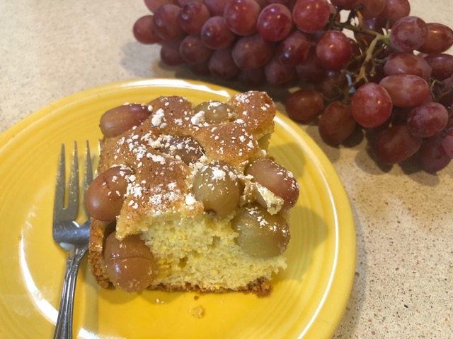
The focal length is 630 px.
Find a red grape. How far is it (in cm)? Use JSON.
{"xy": [405, 90], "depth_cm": 28.4}
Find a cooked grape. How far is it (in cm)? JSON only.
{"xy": [260, 232], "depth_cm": 23.9}
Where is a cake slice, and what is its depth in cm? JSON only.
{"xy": [190, 197], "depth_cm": 23.5}
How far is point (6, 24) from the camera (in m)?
0.387
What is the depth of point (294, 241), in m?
0.267
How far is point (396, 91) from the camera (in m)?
0.286
